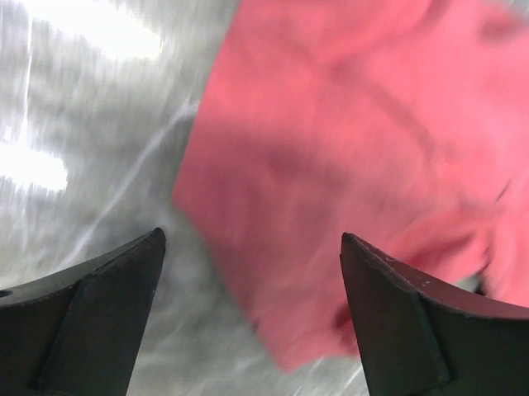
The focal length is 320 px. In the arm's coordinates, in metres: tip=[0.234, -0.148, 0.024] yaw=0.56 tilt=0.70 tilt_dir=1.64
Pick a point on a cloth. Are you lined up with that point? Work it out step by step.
Cloth: pixel (369, 119)
Where the gripper would land if lowered straight down: (239, 225)
Error right in the image ~ 0.069 m
Error up in the image ~ 0.054 m
Image right, in the arm's axes = (cos(yaw), sin(yaw)) = (cos(0.56), sin(0.56)) = (0.847, 0.531)
Image up, in the arm's axes = (-sin(yaw), cos(yaw)) = (-0.531, 0.847)
Move = error right * image right + error up * image up = 0.069 * (0.847, 0.531) + 0.054 * (-0.531, 0.847) = (0.030, 0.082) m
Goal = tip + move = (0.234, -0.148) + (0.030, 0.082) = (0.264, -0.066) m
Distance to move = sqrt(0.030**2 + 0.082**2) = 0.087 m
Lined up (within 0.02 m)? 0.087 >= 0.02, so no
